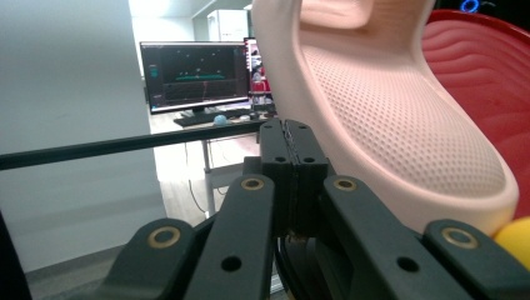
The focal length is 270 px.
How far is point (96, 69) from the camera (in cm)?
125.2
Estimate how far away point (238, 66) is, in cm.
164.0
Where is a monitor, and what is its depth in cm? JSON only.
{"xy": [195, 73], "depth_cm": 149.2}
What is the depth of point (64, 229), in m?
1.35
